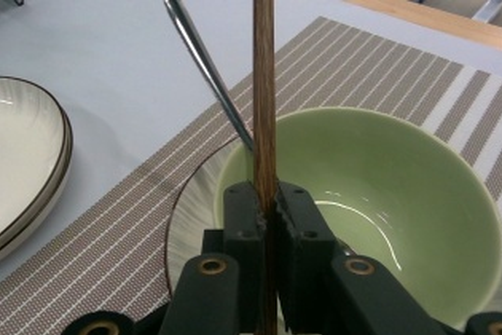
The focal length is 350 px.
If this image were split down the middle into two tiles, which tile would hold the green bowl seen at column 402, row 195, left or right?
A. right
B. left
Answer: A. right
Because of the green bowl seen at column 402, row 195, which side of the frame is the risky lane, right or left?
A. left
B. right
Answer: B. right
